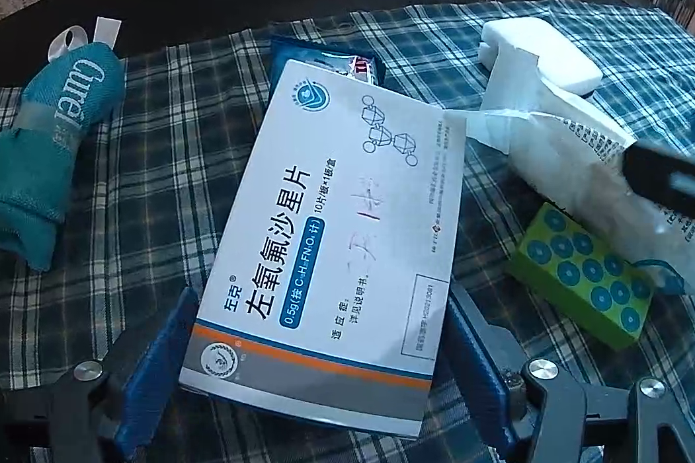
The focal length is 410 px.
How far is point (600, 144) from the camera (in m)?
0.12
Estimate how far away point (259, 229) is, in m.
0.10
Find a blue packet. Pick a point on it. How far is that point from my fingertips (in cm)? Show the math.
Where the fingertips would meet: at (318, 287), depth ≈ 13.1 cm
Blue packet: at (361, 66), depth ≈ 17.8 cm
Forward = object depth - fingertip depth = 17.8 - 13.1 = 4.7 cm
Right of the fingertips ≈ 1.9 cm
Down from the fingertips ≈ -8.6 cm
Total distance = √(forward² + right² + down²) = √(4.7² + 1.9² + (-8.6)²) = 10.0 cm
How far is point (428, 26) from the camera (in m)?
0.24
